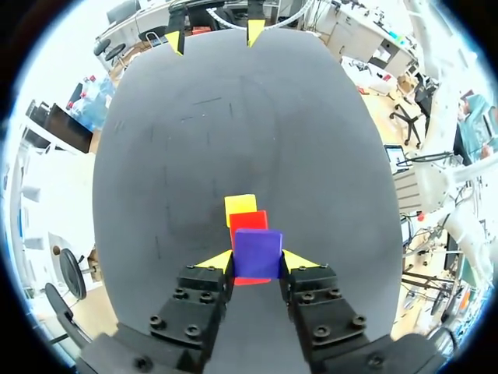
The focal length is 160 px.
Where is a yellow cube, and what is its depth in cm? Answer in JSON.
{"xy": [241, 202], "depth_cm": 16.2}
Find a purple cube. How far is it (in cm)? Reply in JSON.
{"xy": [258, 247], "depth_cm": 10.3}
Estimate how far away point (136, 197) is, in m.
0.238
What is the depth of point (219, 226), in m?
0.241
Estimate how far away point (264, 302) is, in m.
0.222
